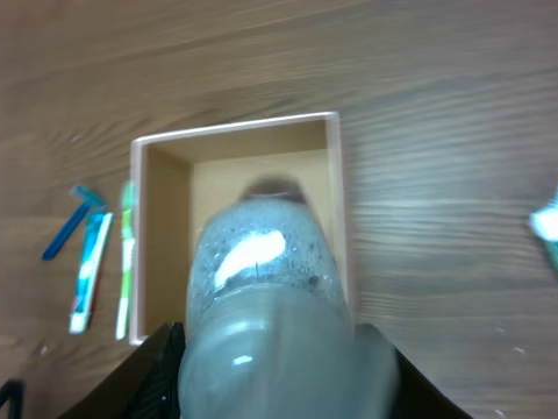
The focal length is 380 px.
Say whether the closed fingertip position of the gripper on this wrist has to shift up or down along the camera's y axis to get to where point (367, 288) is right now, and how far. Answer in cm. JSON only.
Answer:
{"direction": "down", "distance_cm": 4.3}

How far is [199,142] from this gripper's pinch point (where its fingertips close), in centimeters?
29.2

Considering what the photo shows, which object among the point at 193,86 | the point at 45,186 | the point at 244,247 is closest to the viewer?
the point at 244,247

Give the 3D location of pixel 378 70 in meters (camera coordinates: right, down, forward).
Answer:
(0.104, -0.145, 0.396)

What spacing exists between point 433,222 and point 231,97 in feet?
0.850

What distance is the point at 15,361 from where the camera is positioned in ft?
1.584

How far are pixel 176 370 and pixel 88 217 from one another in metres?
0.447

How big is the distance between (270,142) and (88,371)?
1.168ft

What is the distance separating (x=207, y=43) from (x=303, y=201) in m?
0.232

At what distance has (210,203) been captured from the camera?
43.0 cm

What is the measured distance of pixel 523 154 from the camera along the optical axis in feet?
1.151

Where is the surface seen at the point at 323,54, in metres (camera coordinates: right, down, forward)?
(0.049, -0.170, 0.415)

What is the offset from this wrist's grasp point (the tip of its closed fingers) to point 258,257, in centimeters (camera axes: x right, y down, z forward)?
(-0.2, -2.1, 0.7)

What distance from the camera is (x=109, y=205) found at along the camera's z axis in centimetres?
46.9

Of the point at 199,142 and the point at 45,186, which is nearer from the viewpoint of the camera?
the point at 199,142

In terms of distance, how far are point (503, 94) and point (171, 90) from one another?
1.191 feet

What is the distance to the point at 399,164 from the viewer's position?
380 mm

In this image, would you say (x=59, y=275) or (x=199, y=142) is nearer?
(x=199, y=142)

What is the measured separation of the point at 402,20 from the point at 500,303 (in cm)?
29.4

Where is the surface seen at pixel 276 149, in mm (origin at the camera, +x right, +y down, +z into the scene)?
(-3, -62, 391)

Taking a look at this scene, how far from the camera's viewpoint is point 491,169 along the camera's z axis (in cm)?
35.7

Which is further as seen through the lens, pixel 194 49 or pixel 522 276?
pixel 194 49

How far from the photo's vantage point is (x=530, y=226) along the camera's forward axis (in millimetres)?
343

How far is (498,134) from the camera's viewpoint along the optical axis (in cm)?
35.9

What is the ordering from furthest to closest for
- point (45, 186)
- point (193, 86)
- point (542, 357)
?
point (45, 186)
point (193, 86)
point (542, 357)

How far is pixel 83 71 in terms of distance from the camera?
0.506 metres

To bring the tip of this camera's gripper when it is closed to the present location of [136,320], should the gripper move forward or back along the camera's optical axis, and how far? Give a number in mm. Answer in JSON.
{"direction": "forward", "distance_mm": 238}
